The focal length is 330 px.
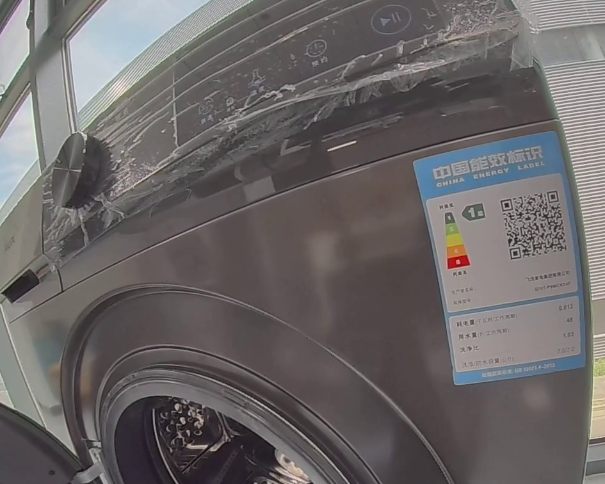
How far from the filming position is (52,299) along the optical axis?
0.28 m

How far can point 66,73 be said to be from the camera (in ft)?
4.28

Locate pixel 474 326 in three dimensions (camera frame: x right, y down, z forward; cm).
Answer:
(8.0, 3.6, 14.0)

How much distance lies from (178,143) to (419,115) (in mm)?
131

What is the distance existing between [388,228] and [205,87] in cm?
13.2

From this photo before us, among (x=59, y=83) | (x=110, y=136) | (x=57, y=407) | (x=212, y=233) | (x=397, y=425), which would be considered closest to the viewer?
(x=397, y=425)

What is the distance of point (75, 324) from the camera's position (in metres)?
0.27

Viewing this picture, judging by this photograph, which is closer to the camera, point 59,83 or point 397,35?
point 397,35

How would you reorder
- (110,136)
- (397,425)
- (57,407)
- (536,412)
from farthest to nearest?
1. (57,407)
2. (110,136)
3. (397,425)
4. (536,412)

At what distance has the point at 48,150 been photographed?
1164 mm

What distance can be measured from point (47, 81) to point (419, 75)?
1721 millimetres

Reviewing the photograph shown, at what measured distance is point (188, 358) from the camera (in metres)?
0.22

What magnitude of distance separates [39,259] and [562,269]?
15.51 inches

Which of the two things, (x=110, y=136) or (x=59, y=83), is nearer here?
(x=110, y=136)

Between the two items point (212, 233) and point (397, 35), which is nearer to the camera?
point (397, 35)

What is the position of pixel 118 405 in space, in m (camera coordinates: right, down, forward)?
(-0.177, 0.146, 0.262)

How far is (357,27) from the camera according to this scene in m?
0.15

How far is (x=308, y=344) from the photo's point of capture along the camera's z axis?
177mm

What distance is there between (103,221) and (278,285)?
147 millimetres

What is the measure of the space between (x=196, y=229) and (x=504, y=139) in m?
0.17

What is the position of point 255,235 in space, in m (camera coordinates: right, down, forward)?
(-0.025, -0.004, 0.182)

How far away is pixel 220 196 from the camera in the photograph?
0.610ft

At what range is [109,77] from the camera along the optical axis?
119.4 centimetres
